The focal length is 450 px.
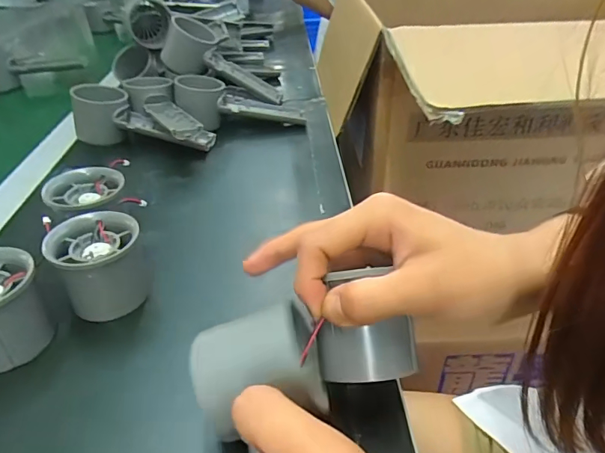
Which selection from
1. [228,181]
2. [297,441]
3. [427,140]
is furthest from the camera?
[427,140]

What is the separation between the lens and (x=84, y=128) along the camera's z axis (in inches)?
19.49

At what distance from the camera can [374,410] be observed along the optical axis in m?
0.23

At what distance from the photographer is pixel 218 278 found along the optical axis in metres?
0.35

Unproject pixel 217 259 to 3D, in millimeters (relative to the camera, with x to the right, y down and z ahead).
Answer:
(-69, 27, 362)

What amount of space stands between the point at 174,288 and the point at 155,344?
0.05 meters

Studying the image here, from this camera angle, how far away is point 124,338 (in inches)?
11.37

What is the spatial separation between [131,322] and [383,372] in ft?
0.58

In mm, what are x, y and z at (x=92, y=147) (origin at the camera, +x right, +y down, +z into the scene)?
(-233, -88, 496)

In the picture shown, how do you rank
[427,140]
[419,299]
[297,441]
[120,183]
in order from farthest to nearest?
1. [427,140]
2. [120,183]
3. [419,299]
4. [297,441]

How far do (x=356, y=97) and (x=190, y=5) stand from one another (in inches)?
13.47

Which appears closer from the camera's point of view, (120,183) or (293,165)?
(120,183)

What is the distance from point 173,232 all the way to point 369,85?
0.29 m

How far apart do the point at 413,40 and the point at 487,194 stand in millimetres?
230

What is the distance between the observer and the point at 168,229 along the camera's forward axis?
37.7cm

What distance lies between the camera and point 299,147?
50.7 centimetres

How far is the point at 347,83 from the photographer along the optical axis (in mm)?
622

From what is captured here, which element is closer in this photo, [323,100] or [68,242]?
[68,242]

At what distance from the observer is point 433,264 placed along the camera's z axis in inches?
7.49

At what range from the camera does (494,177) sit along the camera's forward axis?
55.6cm

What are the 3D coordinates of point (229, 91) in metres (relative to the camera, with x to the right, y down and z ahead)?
(-0.095, -0.176, 0.581)

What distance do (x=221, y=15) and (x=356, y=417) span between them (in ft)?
1.95

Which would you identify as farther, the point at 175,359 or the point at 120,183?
the point at 120,183
